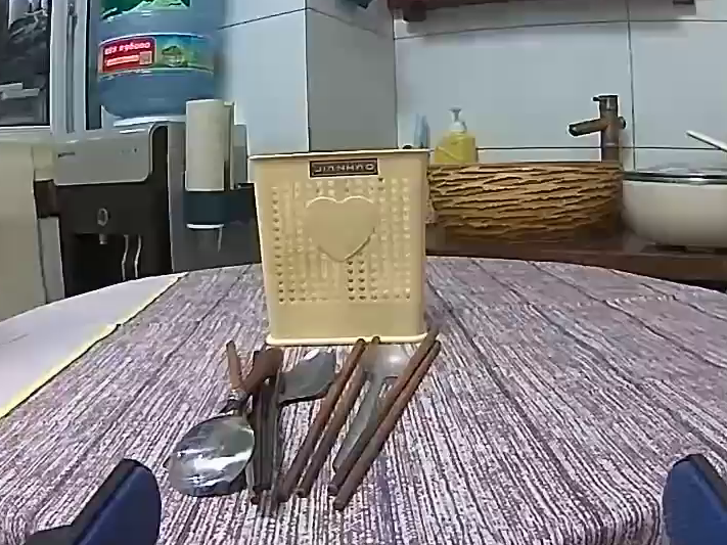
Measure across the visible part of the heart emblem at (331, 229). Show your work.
Physical size ≈ 5.3 cm
Opposite edges: (307, 229), (374, 229)
Apparent size = 374 − 307 = 67 px
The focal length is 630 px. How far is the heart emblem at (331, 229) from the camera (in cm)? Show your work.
Depth = focal length × physical size / apparent size = 630 × 5.3 / 67 = 49.8 cm
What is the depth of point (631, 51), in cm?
130.7
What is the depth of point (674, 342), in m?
0.481
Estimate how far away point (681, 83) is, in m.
1.274
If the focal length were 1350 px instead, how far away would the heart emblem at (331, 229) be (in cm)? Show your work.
Depth = focal length × physical size / apparent size = 1350 × 5.3 / 67 = 106.8 cm
